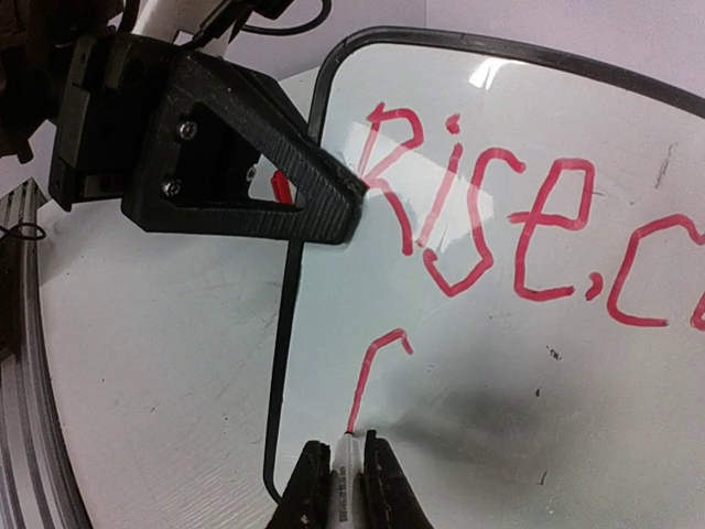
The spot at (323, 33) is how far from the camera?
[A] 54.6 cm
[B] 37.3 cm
[A]
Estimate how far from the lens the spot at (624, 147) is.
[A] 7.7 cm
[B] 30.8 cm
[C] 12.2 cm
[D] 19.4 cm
[A]
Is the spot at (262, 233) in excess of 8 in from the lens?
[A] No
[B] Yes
[A]
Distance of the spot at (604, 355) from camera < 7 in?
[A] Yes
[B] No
[A]
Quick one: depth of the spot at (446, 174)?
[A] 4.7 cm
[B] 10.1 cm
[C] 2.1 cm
[B]
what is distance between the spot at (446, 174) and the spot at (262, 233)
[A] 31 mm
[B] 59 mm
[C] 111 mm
[B]
